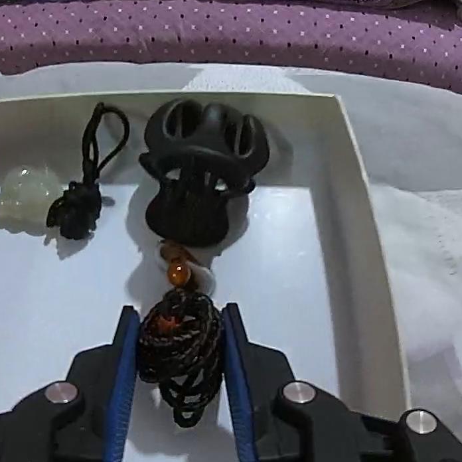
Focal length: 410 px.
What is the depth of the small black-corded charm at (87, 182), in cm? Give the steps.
True size ~ 5.6 cm
Edge pixels: (63, 237), (120, 110)
Size in pixels = sqrt((120 - 63)**2 + (237 - 110)**2) = 139 px
Depth = focal length * true size / size in pixels = 410 * 5.6 / 139 = 16.5 cm
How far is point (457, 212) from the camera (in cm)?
15.8
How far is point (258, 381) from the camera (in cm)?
7.9
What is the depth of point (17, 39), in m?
0.774
